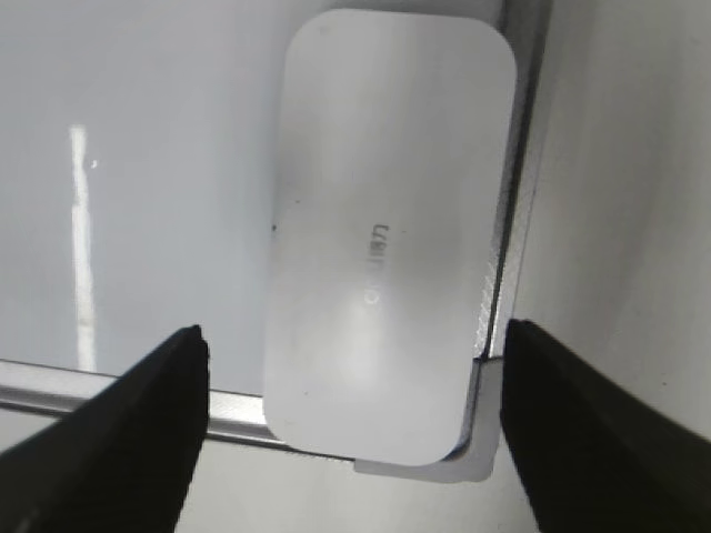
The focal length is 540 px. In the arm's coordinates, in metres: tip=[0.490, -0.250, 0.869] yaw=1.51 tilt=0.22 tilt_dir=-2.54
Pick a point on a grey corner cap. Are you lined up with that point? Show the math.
Grey corner cap: at (479, 455)
Going straight down, the gripper lands at: (371, 289)
Offset right in the image ≈ 0.037 m
Offset up in the image ≈ -0.062 m
Image right, in the arm's axes = (cos(yaw), sin(yaw)) = (cos(1.51), sin(1.51)) = (0.061, 0.998)
Image up, in the arm's axes = (-sin(yaw), cos(yaw)) = (-0.998, 0.061)
Move = offset right × image right + offset up × image up = 0.037 × (0.061, 0.998) + (-0.062) × (-0.998, 0.061) = (0.064, 0.033) m
Goal = tip + move = (0.490, -0.250) + (0.064, 0.033) = (0.554, -0.217) m
Distance to move = √(0.064² + 0.033²) = 0.072 m
Lined up (within 0.02 m)? 0.072 ≥ 0.02, so no
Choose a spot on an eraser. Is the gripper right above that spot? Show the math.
Eraser: at (390, 233)
Going straight down, the gripper lands at: (371, 289)
Offset right in the image ≈ 0.006 m
Offset up in the image ≈ 0.017 m
Image right, in the arm's axes = (cos(yaw), sin(yaw)) = (cos(1.51), sin(1.51)) = (0.061, 0.998)
Image up, in the arm's axes = (-sin(yaw), cos(yaw)) = (-0.998, 0.061)
Move = offset right × image right + offset up × image up = 0.006 × (0.061, 0.998) + 0.017 × (-0.998, 0.061) = (-0.017, 0.007) m
Goal = tip + move = (0.490, -0.250) + (-0.017, 0.007) = (0.473, -0.243) m
Distance to move = √((-0.017)² + 0.007²) = 0.018 m
Lined up (within 0.02 m)? 0.018 < 0.02, so yes
